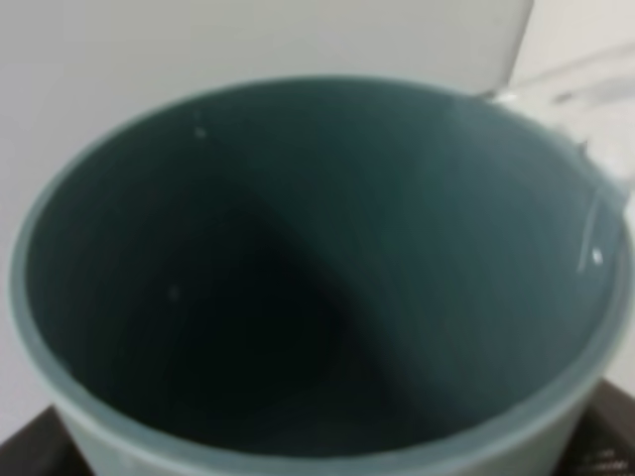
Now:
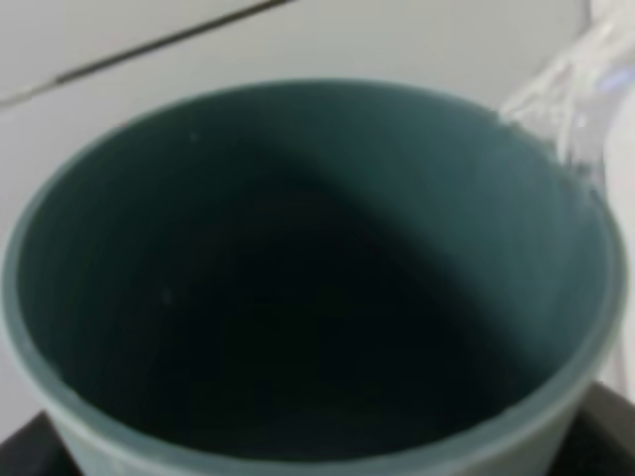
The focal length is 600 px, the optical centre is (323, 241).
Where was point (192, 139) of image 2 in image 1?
moved
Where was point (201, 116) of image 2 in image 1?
moved
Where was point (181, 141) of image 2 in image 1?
moved
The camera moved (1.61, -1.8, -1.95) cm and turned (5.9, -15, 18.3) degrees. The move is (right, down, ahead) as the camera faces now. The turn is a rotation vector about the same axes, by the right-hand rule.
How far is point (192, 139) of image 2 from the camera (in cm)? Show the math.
Match in image 1: it moved, so can't triangulate
Depth ≈ 11.7 cm
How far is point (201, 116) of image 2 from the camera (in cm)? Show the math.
Match in image 1: it moved, so can't triangulate
Depth ≈ 11.6 cm
